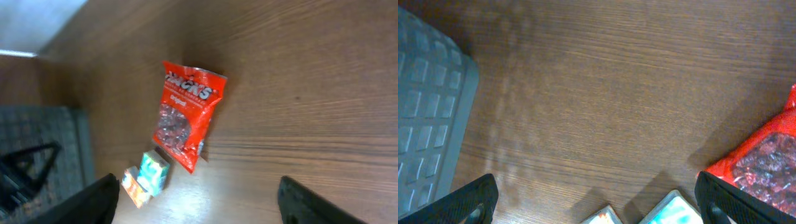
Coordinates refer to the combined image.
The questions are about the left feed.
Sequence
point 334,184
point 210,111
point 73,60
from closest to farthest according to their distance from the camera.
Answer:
point 334,184 < point 210,111 < point 73,60

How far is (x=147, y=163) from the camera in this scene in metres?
0.397

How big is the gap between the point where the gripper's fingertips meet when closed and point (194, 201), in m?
0.299

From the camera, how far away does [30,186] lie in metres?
0.258

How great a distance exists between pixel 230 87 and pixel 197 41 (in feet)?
0.317

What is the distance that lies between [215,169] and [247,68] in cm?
16.9

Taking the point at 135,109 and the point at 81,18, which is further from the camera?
the point at 81,18

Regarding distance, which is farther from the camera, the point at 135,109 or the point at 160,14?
the point at 135,109

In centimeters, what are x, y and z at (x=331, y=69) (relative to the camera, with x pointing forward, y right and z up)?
(21.8, 14.6, 4.6)

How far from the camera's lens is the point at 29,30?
0.627 meters

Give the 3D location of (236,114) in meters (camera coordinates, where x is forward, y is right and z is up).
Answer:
(0.296, 0.057, -0.005)

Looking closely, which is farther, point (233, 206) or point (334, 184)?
point (233, 206)

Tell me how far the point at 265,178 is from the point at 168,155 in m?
0.189

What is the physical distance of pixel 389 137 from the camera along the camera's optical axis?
19.6 cm

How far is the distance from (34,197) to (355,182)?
1.263 feet

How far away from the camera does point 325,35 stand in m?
0.218

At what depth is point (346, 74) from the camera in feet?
0.692

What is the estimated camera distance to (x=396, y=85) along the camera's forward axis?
0.188 meters

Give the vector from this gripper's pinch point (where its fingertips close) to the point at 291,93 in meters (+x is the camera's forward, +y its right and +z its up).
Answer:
(0.152, 0.115, 0.057)

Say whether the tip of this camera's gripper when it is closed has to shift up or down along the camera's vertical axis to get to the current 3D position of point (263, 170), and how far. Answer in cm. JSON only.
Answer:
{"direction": "down", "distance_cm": 4.7}

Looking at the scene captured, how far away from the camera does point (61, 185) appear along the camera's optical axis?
20.61 inches

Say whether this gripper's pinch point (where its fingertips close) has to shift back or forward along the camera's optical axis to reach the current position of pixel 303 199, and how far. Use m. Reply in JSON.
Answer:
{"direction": "back", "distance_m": 0.023}

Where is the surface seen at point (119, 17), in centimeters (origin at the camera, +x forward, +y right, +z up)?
(44.9, -17.5, 21.1)

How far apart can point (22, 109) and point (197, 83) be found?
459mm

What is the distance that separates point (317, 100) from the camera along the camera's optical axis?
0.230 metres

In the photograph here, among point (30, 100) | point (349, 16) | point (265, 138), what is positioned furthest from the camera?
point (30, 100)

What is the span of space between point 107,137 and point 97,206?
505 millimetres
